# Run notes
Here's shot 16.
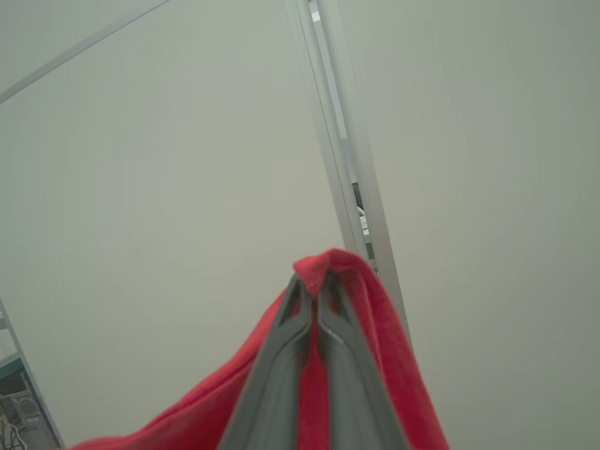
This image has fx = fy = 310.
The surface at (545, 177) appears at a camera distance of 42.3 cm.
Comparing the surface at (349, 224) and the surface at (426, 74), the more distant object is the surface at (349, 224).
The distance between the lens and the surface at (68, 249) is 76.4 cm.
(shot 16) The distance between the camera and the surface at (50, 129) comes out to 70.0 cm.
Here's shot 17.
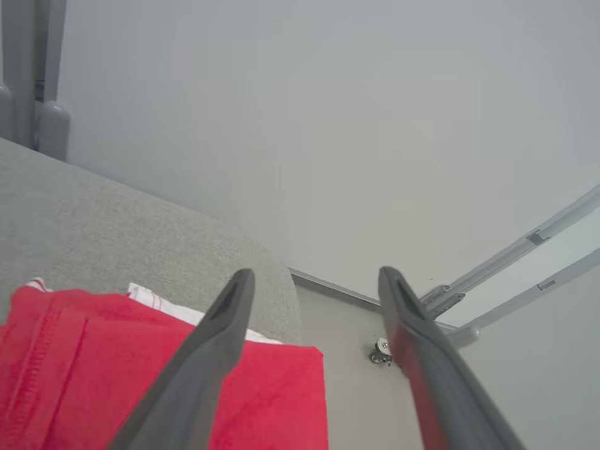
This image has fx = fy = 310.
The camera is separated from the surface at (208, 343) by 7.4 cm.
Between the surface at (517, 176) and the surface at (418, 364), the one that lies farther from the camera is the surface at (517, 176).
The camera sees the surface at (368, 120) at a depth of 51.7 cm.
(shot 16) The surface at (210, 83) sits 56.0 cm from the camera.
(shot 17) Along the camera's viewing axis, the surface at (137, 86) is 49.0 cm out.
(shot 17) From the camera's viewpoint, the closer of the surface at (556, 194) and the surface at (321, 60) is the surface at (321, 60).
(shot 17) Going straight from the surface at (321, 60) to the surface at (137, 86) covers 28.1 cm.
